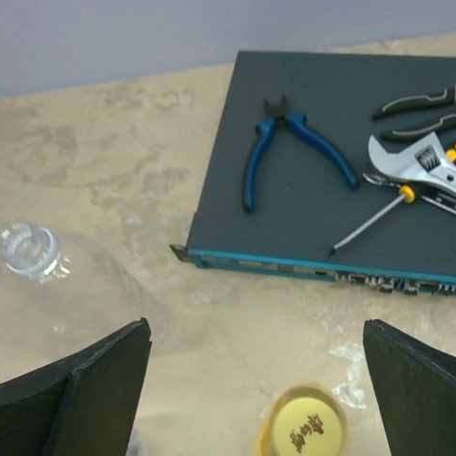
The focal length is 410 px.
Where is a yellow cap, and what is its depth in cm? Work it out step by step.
Pixel: (307, 425)
Endpoints: (272, 426), (342, 426)
Size in the image = 342 - 272 = 70 px
Real size ≈ 2.9 cm
Depth = focal length * real size / size in the image = 410 * 2.9 / 70 = 17.0 cm
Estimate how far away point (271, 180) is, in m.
0.44
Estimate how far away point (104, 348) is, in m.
0.11
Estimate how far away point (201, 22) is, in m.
0.53
